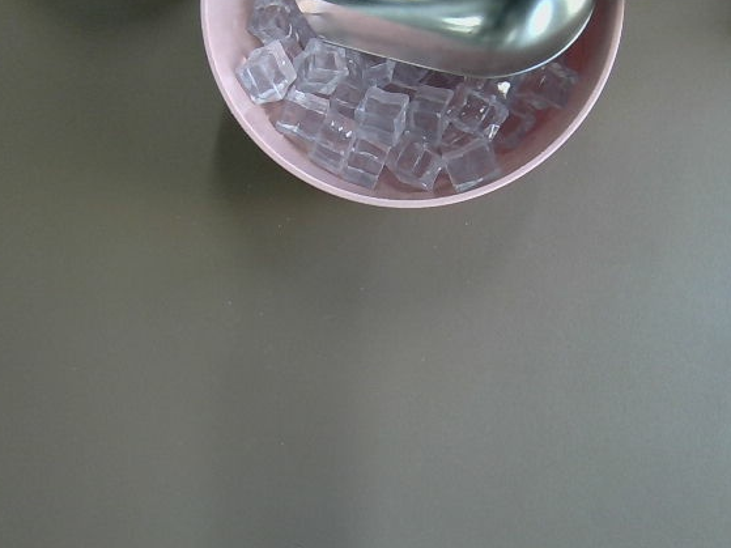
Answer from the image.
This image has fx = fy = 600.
Is it more than 93 centimeters from the camera to pixel 79,47? Yes or no?

no

Where along the depth axis is pixel 326,389, counting from the camera?

37.2 centimeters

How far is pixel 331,29 from where the picture was taken?

30.6 centimeters

Range to pixel 152,395?

37.6 centimeters

